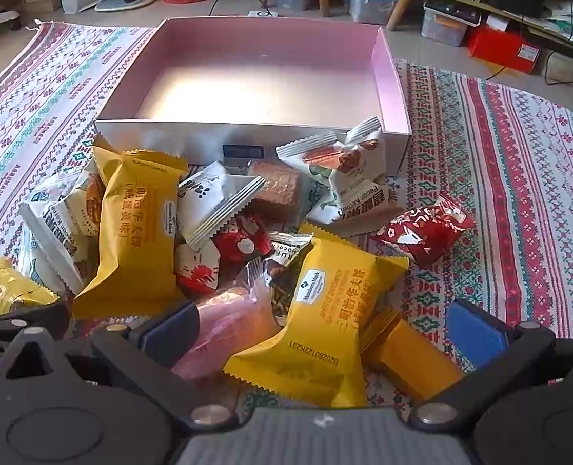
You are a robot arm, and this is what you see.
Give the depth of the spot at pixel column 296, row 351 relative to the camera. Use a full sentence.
The camera's distance to the spot at pixel column 296, row 351 comes out to 176 mm.
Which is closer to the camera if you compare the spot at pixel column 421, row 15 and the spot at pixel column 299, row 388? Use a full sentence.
For the spot at pixel column 421, row 15 versus the spot at pixel column 299, row 388, closer to the camera is the spot at pixel column 299, row 388.
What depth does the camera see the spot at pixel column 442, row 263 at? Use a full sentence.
The camera depth at the spot at pixel column 442, row 263 is 258 mm.
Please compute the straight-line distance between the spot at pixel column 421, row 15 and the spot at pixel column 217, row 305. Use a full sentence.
The 3D distance between the spot at pixel column 421, row 15 and the spot at pixel column 217, row 305 comes to 1291 mm.
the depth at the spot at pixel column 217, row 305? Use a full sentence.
Along the camera's viewing axis, the spot at pixel column 217, row 305 is 196 mm out.
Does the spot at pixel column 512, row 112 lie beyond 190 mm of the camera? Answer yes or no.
yes
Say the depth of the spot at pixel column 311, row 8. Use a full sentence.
The distance between the lens and the spot at pixel column 311, row 8 is 1151 mm.
